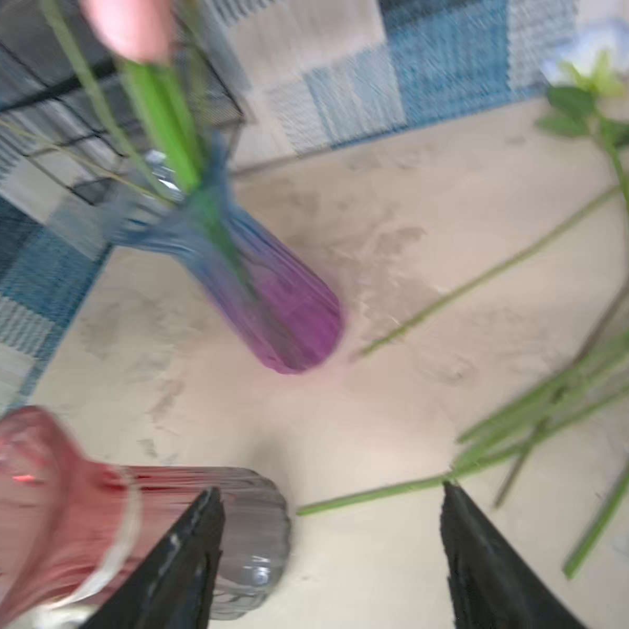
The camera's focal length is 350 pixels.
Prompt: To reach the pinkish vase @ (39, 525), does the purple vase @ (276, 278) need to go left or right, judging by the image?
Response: Left.

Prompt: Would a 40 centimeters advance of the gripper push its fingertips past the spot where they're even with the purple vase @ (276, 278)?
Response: Yes.

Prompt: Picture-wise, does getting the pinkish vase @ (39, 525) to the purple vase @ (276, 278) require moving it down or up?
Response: Up.

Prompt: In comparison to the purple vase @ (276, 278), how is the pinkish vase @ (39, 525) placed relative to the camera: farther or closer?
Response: Closer.

